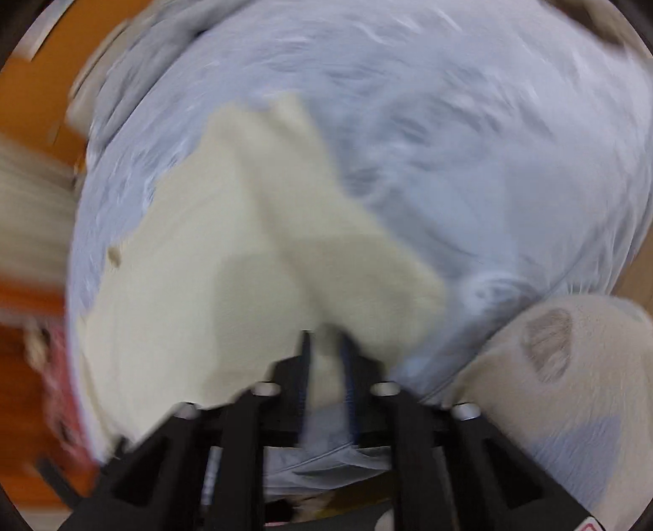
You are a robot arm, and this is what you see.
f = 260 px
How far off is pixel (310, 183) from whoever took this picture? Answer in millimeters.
About 168 millimeters
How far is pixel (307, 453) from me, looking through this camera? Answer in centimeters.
About 13.8 centimeters
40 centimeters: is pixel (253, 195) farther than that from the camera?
No
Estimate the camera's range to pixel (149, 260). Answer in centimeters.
About 22.9 centimeters
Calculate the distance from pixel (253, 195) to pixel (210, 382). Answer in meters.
About 0.142 meters
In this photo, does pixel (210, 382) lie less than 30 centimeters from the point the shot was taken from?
Yes
